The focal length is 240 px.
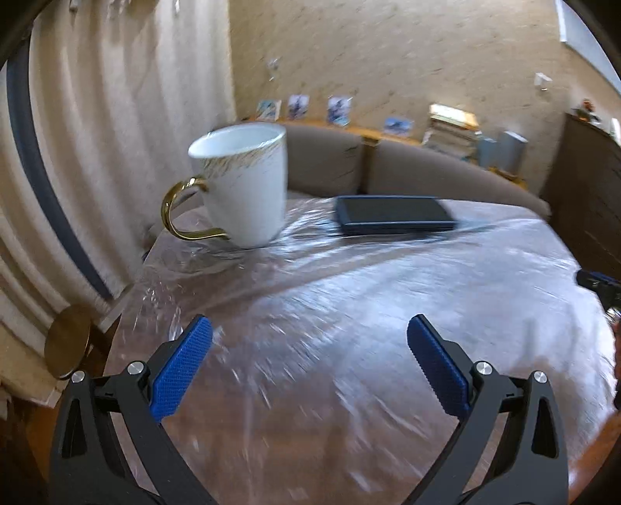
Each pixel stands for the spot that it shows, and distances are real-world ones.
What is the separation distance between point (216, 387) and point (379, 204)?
10.26 inches

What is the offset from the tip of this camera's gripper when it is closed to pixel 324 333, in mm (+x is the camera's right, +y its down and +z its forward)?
(14, 28, 49)

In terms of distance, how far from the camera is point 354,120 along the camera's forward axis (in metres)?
1.16

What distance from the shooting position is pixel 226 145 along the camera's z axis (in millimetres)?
214

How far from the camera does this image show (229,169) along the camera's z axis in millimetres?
162

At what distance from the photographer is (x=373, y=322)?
0.19 meters

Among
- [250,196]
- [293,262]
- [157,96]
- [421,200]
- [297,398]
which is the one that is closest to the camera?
[297,398]

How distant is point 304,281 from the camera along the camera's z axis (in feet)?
0.71

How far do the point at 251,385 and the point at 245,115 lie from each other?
167.7 cm

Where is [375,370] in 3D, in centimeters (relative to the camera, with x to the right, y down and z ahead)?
(5.0, 8.6, 15.6)

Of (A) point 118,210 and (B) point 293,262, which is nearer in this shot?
(B) point 293,262

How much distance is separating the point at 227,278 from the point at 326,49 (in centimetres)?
133.5

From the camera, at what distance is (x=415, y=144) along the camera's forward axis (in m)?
1.03

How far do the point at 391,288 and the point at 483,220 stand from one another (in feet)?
0.73

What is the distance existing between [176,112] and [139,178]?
40.2 cm

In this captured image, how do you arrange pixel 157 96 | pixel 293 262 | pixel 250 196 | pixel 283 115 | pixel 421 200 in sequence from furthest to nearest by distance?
pixel 283 115 > pixel 157 96 > pixel 421 200 > pixel 293 262 > pixel 250 196

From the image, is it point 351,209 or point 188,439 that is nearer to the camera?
point 188,439

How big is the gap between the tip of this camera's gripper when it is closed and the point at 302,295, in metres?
0.08

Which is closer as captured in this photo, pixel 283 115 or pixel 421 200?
pixel 421 200

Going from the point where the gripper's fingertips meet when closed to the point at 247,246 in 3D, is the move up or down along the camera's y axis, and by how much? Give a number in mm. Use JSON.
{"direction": "up", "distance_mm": 41}

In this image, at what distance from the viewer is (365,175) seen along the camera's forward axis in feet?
3.63

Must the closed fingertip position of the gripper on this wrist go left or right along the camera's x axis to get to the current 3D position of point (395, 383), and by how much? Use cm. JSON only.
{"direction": "right", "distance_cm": 6.4}

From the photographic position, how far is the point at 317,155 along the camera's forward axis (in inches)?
42.65

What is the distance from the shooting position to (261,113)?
4.245 ft

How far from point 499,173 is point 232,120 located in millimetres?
1690

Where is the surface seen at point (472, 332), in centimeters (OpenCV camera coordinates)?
(14.9, 7.1, 17.0)

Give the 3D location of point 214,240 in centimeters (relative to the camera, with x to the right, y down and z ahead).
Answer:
(-10.7, -1.5, 25.8)
